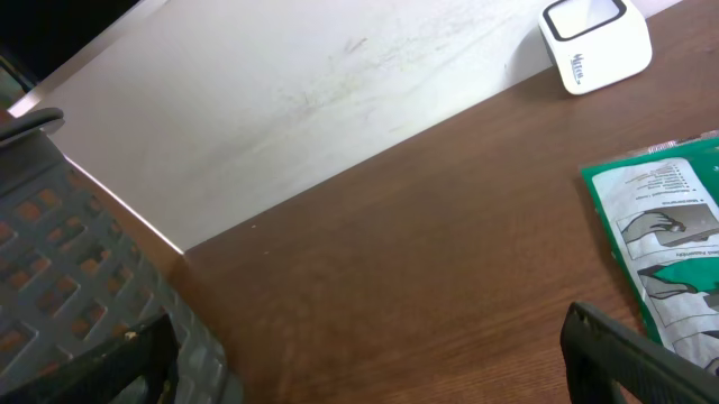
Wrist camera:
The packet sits 10.9 in from the gripper's fingertips.
